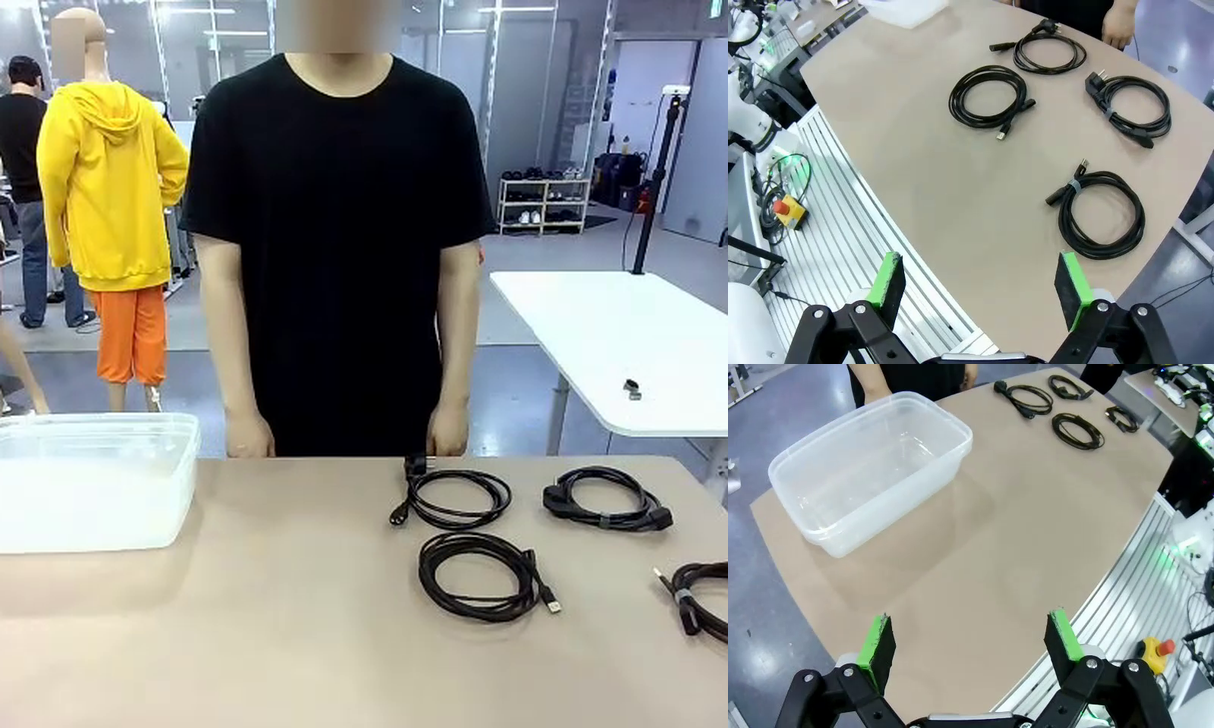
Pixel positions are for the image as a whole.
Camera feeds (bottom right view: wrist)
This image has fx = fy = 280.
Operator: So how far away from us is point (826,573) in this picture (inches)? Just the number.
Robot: 16.6
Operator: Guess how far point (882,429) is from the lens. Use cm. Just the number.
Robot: 51.9
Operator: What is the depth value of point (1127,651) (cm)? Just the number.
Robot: 60.0
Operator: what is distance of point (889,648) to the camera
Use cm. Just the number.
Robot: 12.9
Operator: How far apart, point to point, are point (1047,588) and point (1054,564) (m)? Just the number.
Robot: 0.054
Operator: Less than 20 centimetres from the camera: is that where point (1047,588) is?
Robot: no
